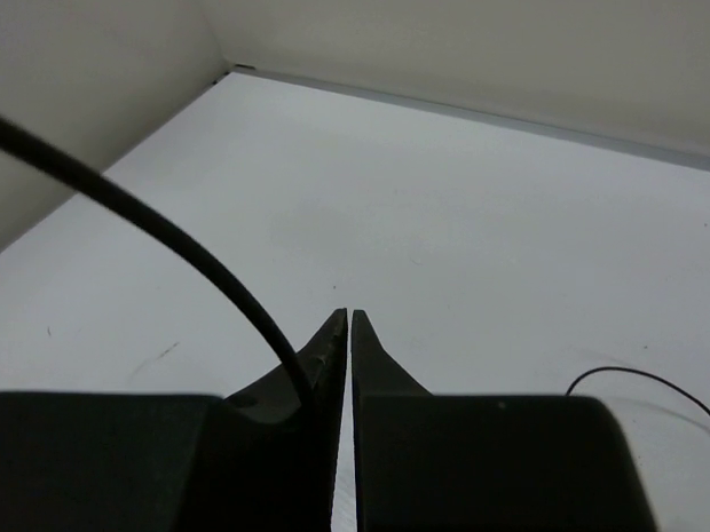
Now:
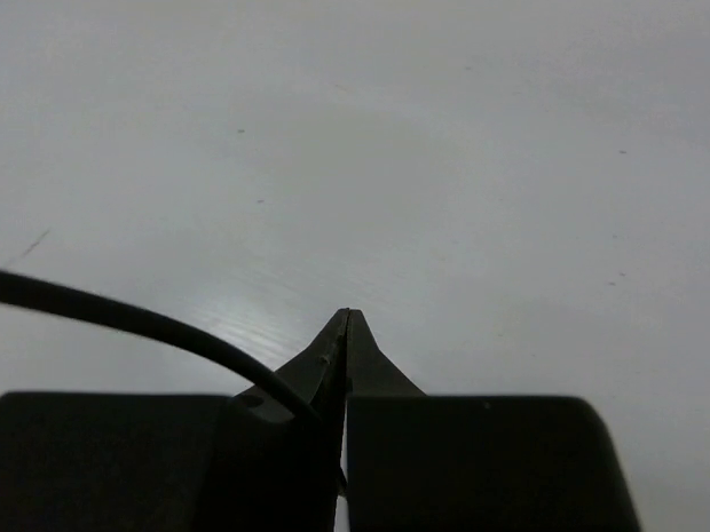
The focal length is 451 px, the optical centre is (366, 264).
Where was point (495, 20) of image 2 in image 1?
[538, 221]
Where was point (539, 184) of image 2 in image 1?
[564, 363]
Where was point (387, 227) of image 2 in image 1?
[431, 381]
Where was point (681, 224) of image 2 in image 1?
[691, 417]
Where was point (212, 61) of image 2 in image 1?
[313, 228]
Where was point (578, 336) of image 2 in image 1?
hidden
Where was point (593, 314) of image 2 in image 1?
hidden
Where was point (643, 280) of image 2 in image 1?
[652, 464]
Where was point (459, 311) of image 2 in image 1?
hidden
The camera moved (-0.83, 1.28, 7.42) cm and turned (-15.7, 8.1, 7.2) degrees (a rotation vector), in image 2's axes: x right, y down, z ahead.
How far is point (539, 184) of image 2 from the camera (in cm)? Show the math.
Match in image 1: (564, 363)
Lens distortion: small
Without the rotation = (564, 363) rotated by (15.7, -8.1, -7.2) degrees = (492, 216)
Parallax in x = 492 − 539 = -47 px
Pixels from centre = 492 − 366 = 126 px
Depth = (focal length × move right − pixels from centre × move ahead) / parallax = (451 × (-0.83) − 126 × 7.42) / (-47) = (-374.33 − 934.92) / (-47) = -1309.25 / (-47) = 27.9 cm
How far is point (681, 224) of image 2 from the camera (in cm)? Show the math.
Match in image 1: (691, 417)
Lens distortion: small
Without the rotation = (691, 417) rotated by (15.7, -8.1, -7.2) degrees = (599, 249)
Parallax in x = 599 − 681 = -82 px
Pixels from centre = 599 − 366 = 233 px
Depth = (focal length × move right − pixels from centre × move ahead) / parallax = (451 × (-0.83) − 233 × 7.42) / (-82) = (-374.33 − 1728.86) / (-82) = -2103.19 / (-82) = 25.6 cm
